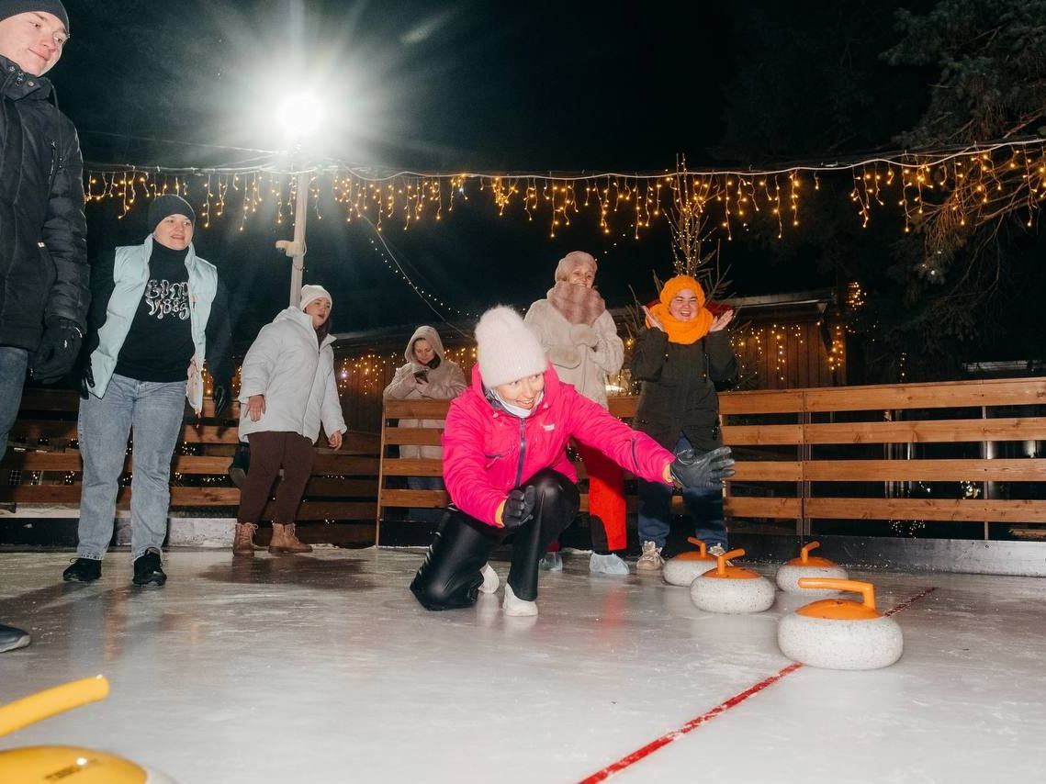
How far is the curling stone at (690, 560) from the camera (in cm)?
388.1
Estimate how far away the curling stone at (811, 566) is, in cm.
361.9
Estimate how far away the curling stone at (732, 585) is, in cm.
307.8
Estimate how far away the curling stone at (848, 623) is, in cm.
217.6
